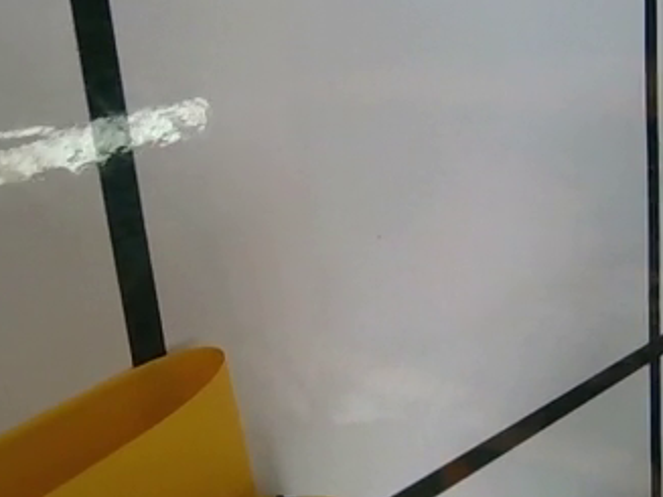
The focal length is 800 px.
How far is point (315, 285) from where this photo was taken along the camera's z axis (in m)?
0.10

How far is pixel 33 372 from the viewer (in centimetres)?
7.3

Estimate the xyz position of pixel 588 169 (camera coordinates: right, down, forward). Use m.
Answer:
(0.041, -0.013, 0.130)

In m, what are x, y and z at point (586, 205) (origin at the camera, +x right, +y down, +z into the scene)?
(0.041, -0.007, 0.131)

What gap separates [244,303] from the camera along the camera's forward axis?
0.291 feet

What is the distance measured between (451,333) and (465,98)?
0.03 metres

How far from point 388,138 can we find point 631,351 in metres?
0.07

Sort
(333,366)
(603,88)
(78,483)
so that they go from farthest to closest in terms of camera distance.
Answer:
(603,88)
(333,366)
(78,483)

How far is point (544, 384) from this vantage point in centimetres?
12.9

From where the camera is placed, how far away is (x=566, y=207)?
0.13 metres

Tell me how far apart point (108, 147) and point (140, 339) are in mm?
20

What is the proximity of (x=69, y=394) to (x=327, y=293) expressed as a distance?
3.3 cm

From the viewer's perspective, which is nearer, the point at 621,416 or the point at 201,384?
the point at 201,384

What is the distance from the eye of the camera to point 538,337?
0.415 feet

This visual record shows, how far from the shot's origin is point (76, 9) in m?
0.07

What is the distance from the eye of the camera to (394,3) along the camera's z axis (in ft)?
0.32

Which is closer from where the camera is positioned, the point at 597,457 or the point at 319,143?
the point at 319,143

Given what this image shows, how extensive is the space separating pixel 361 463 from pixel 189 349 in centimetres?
3.2

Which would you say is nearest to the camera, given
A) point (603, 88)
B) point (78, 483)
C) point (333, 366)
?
point (78, 483)

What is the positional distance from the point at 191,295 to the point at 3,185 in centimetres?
2.3

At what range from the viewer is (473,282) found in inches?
4.51

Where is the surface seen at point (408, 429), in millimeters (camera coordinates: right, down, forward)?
(10, 24, 109)
